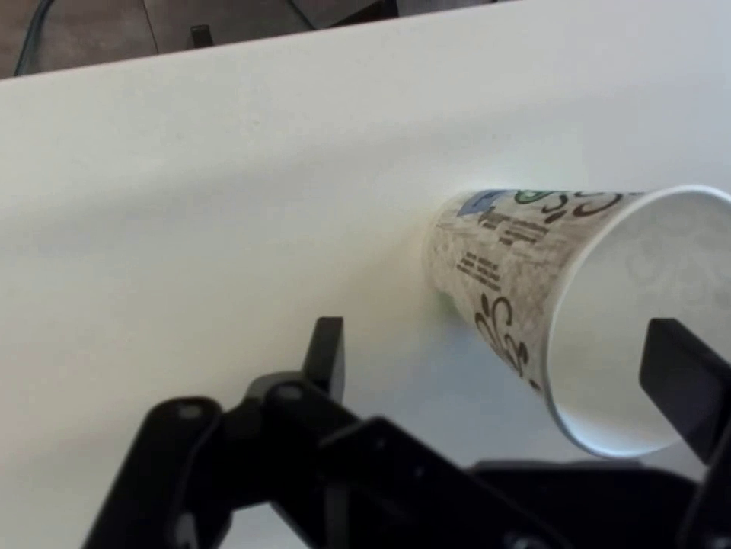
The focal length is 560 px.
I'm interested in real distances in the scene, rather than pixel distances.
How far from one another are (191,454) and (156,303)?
0.469 feet

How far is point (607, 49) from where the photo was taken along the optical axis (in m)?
0.26

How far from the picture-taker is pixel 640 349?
0.21m

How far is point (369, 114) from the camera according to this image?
0.775ft

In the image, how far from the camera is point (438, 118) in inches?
9.71

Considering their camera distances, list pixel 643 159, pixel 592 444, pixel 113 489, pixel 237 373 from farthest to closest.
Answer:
1. pixel 643 159
2. pixel 237 373
3. pixel 592 444
4. pixel 113 489

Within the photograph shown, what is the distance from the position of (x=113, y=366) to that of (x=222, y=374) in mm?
43

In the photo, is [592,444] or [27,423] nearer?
[592,444]

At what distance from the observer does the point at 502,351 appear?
7.71 inches

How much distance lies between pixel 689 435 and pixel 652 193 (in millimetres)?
66

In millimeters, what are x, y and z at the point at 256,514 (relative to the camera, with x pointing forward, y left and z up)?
(268, 52, -114)

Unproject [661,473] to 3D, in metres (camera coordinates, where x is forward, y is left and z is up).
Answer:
(0.093, -0.050, -0.034)

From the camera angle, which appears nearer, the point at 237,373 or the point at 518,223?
the point at 518,223

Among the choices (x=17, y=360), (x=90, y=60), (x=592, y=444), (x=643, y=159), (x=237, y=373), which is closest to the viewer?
(x=592, y=444)

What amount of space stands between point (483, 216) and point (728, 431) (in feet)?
0.45

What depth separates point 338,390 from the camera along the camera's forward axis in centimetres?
14.1

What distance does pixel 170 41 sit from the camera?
3.157ft

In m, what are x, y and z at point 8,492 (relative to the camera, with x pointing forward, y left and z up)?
(0.228, 0.142, -0.087)

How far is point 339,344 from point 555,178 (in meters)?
0.18

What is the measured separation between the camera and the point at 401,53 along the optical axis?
0.23 meters

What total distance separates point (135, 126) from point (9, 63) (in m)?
0.89

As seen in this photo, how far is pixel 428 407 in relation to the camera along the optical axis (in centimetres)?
28.4

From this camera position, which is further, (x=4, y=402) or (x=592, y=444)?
(x=4, y=402)
